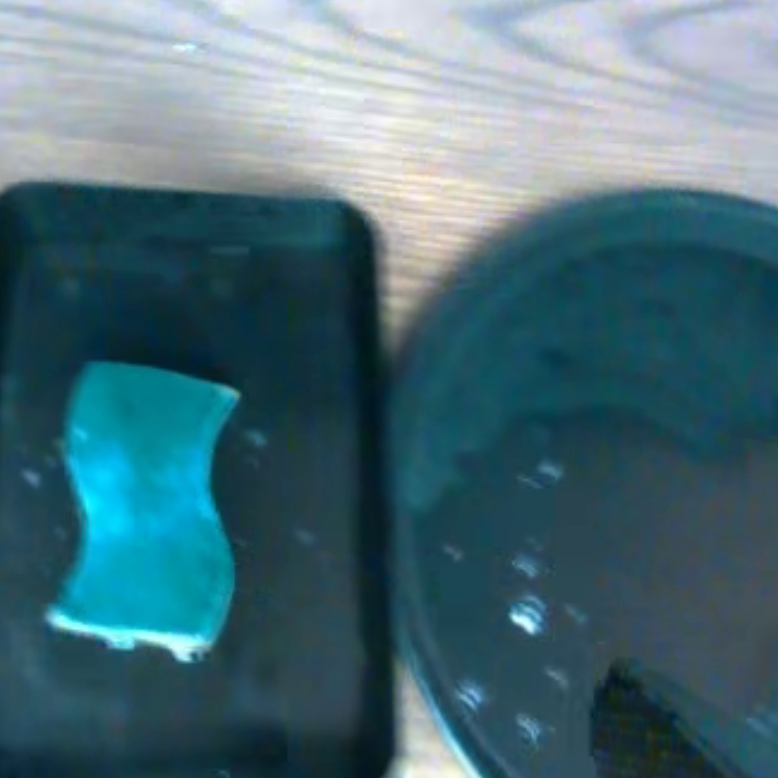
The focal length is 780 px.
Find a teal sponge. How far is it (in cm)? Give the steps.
Location: (147, 539)
Endpoints: (134, 644), (164, 368)
Size in pixels = √((164 − 134)² + (644 − 368)²) = 278 px
Physical size ≈ 11.7 cm
Depth = focal length × physical size / size in pixels = 780 × 11.7 / 278 = 32.8 cm
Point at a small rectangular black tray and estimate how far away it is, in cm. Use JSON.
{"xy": [336, 470], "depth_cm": 37.5}
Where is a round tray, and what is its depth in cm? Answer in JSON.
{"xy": [721, 518], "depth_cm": 39.0}
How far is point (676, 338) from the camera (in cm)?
41.6
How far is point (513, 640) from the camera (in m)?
0.360
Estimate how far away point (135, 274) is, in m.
0.390
